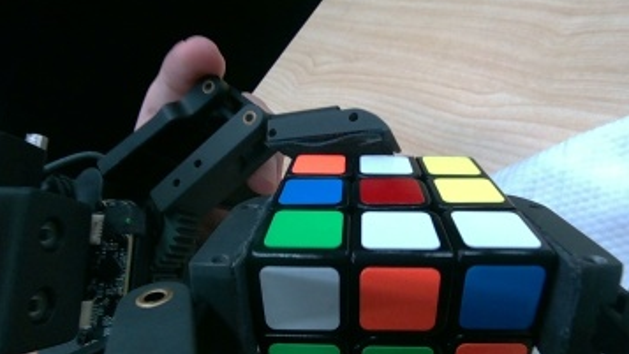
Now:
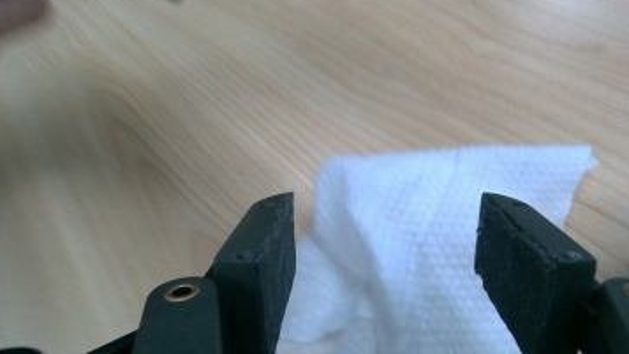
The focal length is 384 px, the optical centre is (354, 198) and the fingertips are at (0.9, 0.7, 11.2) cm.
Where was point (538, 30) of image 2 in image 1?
out of view
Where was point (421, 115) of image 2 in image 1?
[529, 116]
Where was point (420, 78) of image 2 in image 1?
[518, 81]
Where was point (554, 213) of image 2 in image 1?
out of view
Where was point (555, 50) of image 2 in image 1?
out of view
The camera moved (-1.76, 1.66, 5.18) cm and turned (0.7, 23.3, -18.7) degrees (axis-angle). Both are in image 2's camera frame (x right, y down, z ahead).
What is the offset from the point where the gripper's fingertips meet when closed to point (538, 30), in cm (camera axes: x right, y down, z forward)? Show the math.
Match in image 1: out of view, so can't triangulate
Estimated depth ≈ 22.3 cm
Right of the camera ≈ 10.8 cm
Down from the camera ≈ -9.9 cm
Offset = (right, down, depth) - fingertips = (10.8, -9.9, 22.3) - (0.9, 0.7, 11.2) = (9.9, -10.6, 11.1) cm
Between the fingers? no
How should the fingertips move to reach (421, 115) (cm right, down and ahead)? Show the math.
Match in image 1: (529, 116)
Lens distortion: small
With the camera's turn undone = (529, 116) rotated by (-0.7, -23.3, 18.7) degrees = (378, 159)
Shift in y = 159 - 115 = 44 px
Pixels from centre = 159 - 198 = -39 px
Depth = (focal length × move down - pixels from centre × move ahead) / shift = (384 × 1.66 - (-39) × 5.18) / 44 = (637.44 - (-202.02)) / 44 = 839.46 / 44 = 19.1 cm
Right of the camera = (x - centre x) × depth / focal length = (421 - 354) × 19.1 / 384 = 3.3 cm
Down from the camera = (y - centre y) × depth / focal length = (115 - 198) × 19.1 / 384 = -4.1 cm
Offset = (right, down, depth) - fingertips = (3.3, -4.1, 19.1) - (0.9, 0.7, 11.2) = (2.4, -4.8, 7.9) cm
Between the fingers? no
